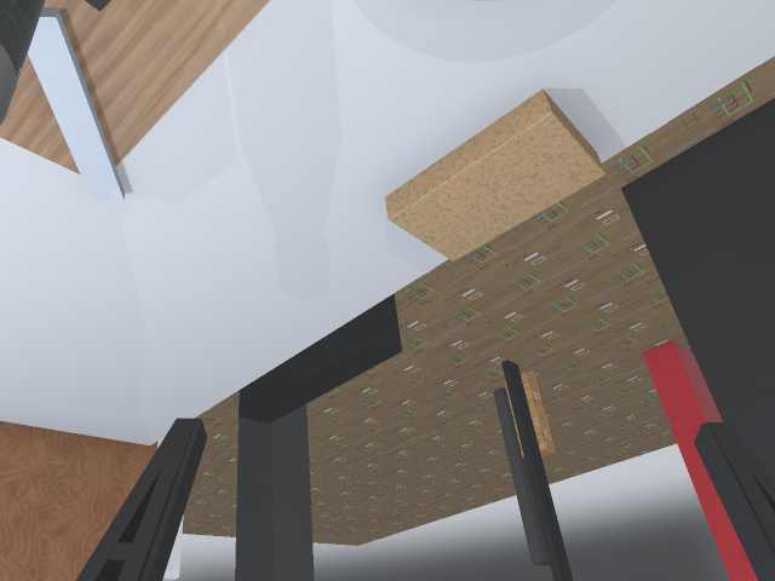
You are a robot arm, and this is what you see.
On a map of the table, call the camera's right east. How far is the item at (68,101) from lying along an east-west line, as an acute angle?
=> Approx. 84°.
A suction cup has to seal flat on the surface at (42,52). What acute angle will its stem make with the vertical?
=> Approx. 0°.
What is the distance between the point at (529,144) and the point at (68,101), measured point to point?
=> Approx. 324mm.
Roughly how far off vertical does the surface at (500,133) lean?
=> Approx. 0°.
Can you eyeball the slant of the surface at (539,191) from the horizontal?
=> Approx. 0°.
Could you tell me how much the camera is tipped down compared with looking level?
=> Approx. 33°.
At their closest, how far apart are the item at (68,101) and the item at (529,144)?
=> Approx. 213mm.
